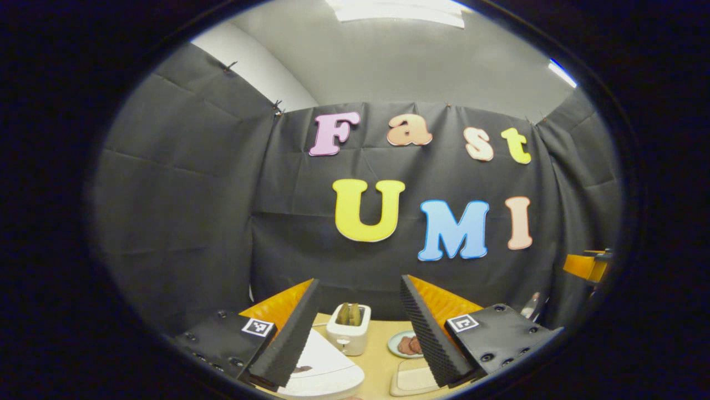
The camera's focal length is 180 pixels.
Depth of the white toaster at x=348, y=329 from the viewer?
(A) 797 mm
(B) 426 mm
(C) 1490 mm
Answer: (B)
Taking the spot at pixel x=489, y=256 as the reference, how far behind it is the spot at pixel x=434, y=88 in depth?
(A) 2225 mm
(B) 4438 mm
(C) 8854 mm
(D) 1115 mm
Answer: (D)
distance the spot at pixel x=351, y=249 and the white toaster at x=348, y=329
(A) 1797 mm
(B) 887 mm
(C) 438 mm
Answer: (C)
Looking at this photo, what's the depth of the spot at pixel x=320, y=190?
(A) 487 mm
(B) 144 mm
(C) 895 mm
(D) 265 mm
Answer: (C)
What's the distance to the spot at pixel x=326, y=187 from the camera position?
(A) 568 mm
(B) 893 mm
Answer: (B)
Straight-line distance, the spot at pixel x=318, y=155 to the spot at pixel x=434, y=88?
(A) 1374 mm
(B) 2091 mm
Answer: (B)
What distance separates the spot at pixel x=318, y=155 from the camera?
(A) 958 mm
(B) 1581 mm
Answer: (A)
